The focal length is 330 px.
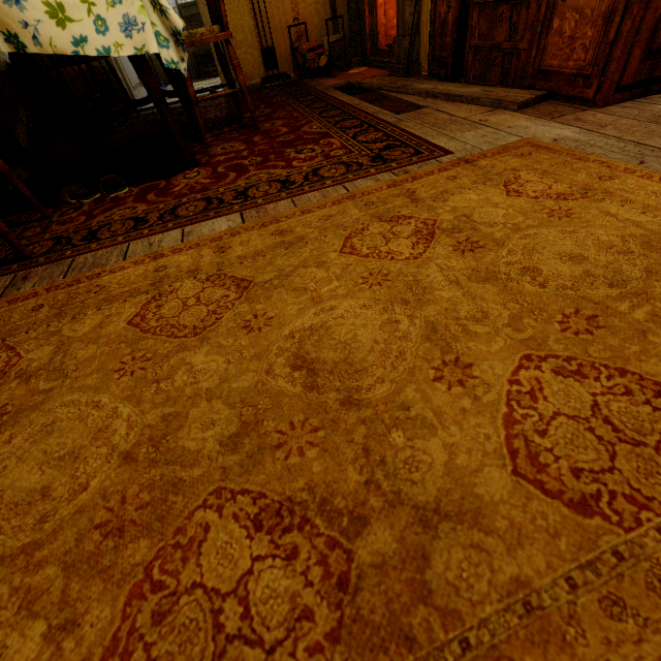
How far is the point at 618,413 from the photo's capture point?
584 mm

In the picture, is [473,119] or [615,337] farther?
[473,119]

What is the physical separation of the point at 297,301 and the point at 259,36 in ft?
14.9

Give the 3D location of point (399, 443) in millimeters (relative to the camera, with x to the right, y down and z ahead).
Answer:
(125, 207, 604)

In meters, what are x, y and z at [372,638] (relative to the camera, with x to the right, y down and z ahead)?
(0.05, 0.40, 0.43)

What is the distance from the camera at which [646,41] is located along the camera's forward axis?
160 cm

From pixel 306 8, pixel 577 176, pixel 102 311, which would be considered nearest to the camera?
pixel 102 311

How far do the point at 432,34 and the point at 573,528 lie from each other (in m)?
3.68

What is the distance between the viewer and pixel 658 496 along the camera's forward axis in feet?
1.61

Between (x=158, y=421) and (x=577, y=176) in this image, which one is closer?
(x=158, y=421)

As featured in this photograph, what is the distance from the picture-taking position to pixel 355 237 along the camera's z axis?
115 cm

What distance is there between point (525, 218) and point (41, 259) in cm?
189

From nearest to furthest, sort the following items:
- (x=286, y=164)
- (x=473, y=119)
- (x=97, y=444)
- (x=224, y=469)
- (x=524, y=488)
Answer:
(x=524, y=488) < (x=224, y=469) < (x=97, y=444) < (x=286, y=164) < (x=473, y=119)

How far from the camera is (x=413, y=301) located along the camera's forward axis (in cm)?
87

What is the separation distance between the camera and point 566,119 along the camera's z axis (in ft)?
5.63

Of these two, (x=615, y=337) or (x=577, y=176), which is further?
(x=577, y=176)

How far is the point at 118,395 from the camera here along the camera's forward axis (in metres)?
0.79

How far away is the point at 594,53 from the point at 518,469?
228 cm

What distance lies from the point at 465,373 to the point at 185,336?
0.72 m

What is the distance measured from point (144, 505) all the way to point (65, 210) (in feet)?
6.32

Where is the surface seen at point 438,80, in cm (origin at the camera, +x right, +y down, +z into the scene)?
(93, -217, 286)

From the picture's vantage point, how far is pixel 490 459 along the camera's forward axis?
0.56 metres

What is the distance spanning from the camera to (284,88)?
12.1 ft
